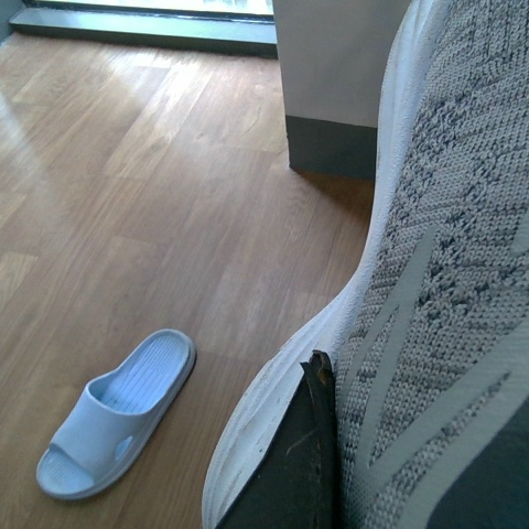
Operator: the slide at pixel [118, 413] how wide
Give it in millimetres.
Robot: Around 98mm, I'd say.
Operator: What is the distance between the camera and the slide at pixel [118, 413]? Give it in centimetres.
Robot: Looks like 52.5cm.
